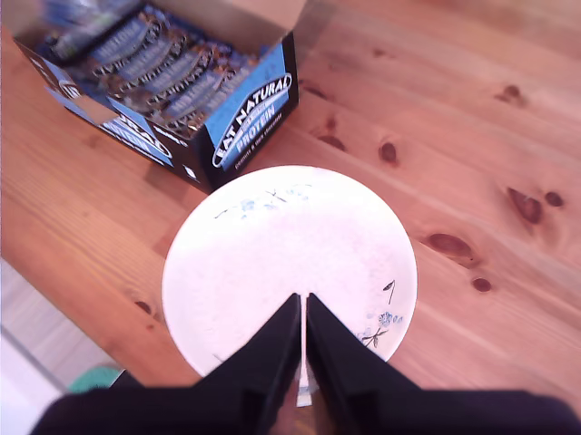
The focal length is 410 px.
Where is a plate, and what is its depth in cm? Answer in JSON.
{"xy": [291, 245], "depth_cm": 35.3}
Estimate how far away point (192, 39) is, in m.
0.444
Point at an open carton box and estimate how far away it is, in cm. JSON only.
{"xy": [182, 82], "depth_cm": 41.1}
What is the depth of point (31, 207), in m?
0.407
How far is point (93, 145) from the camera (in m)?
0.438
